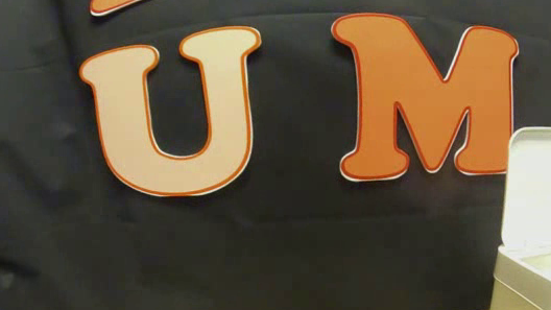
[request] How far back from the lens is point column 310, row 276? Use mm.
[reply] Somewhere near 499 mm.
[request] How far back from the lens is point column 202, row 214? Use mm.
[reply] Somewhere near 495 mm.
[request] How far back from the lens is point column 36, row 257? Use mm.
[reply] Somewhere near 436 mm.
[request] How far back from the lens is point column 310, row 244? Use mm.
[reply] Somewhere near 497 mm.
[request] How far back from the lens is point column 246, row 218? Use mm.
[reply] Somewhere near 495 mm.
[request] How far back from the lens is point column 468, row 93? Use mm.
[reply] Somewhere near 482 mm.
